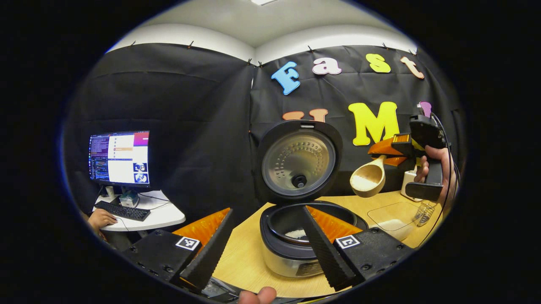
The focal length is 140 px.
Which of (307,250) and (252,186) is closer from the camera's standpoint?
(307,250)

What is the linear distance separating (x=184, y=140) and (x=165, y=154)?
163 mm

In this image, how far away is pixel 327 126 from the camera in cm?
27.3

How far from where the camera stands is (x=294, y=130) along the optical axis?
27.5 cm

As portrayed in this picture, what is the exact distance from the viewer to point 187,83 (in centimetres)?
63.8

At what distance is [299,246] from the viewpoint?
0.181m

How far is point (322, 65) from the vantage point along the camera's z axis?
0.714 meters

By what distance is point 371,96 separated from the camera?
54.9cm

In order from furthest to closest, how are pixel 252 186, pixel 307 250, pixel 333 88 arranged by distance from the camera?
1. pixel 252 186
2. pixel 333 88
3. pixel 307 250

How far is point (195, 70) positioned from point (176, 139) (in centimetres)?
56.0

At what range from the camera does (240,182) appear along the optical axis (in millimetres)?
937

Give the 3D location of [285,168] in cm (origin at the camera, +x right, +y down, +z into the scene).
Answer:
(4.2, 4.1, 32.9)

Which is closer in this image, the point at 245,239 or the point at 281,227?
the point at 281,227

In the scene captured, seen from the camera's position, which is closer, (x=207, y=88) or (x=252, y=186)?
(x=207, y=88)

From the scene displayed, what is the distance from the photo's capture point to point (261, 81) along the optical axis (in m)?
0.998

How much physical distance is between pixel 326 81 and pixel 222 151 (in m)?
0.900

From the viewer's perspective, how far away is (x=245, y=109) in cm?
99.6

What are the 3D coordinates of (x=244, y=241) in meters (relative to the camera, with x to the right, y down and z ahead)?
(-0.075, 0.302, 0.323)

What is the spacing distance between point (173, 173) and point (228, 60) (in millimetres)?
1061

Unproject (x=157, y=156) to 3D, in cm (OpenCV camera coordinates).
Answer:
(-67.4, 2.0, 60.8)

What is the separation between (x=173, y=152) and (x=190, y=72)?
0.619m

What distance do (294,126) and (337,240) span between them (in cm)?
24.4

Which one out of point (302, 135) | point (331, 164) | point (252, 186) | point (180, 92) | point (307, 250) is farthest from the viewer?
point (252, 186)
